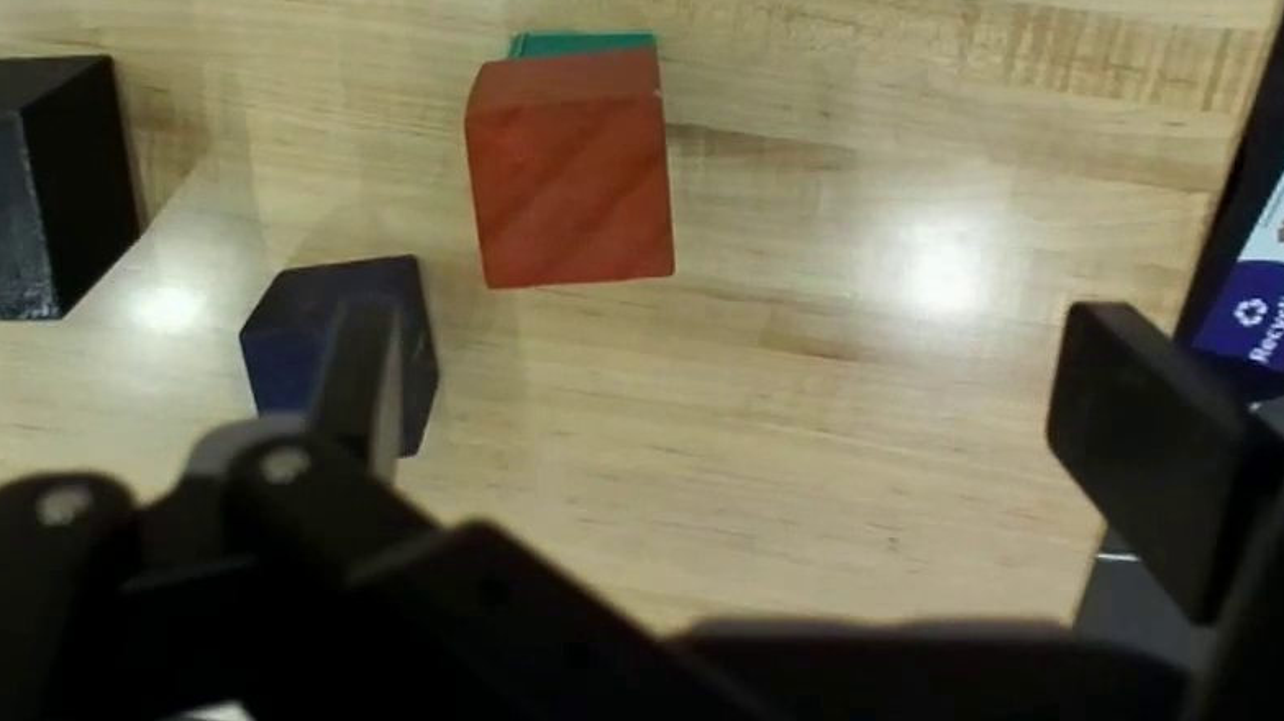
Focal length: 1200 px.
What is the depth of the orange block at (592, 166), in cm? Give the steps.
Actual span: about 4.7 cm
Edge pixels: (470, 177), (665, 161)
Span in pixels = sqrt((665 - 470)^2 + (177 - 161)^2) = 196 px
Distance = focal length * actual span / span in pixels = 1200 * 4.7 / 196 = 28.8 cm
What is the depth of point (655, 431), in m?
0.431
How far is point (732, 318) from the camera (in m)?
0.413
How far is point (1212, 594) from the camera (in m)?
0.129
